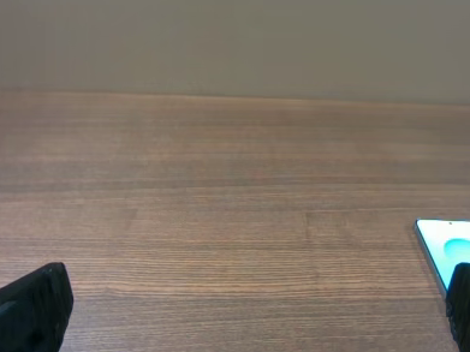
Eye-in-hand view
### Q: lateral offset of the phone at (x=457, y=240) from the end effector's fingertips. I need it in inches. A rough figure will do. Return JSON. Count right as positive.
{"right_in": 7}

